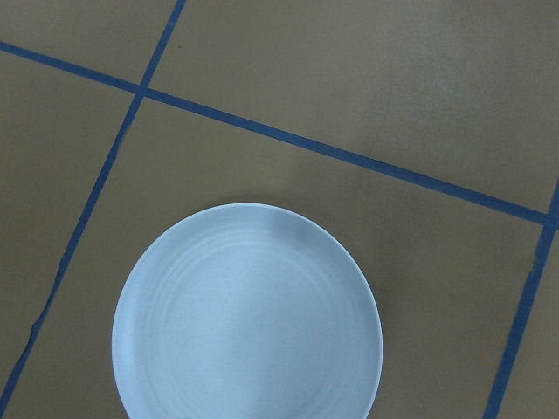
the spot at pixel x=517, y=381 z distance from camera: 0.32 m
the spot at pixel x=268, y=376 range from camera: 0.35 m
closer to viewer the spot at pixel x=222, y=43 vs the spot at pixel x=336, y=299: The spot at pixel x=336, y=299
